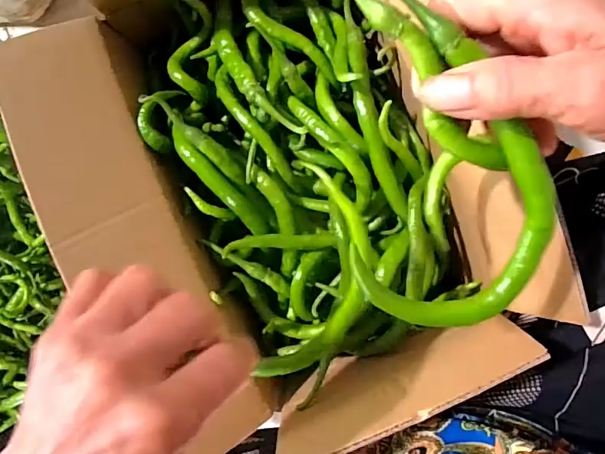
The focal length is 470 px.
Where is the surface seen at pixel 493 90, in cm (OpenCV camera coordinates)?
(6.3, -4.9, 14.8)

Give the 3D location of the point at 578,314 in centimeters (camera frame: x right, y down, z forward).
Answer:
(16.0, 4.6, 23.6)

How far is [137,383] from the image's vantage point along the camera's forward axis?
15.2 cm

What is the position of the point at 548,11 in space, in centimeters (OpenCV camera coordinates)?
(7.7, -7.6, 13.0)

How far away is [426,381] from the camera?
0.890ft

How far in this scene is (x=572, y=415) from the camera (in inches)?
12.56

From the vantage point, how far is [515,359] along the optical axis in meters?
0.24

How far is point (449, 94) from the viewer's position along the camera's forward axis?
161mm

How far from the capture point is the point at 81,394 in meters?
0.15

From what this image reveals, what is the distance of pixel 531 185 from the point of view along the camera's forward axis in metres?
0.17

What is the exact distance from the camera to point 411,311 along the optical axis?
0.19 metres

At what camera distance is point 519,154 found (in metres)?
0.17
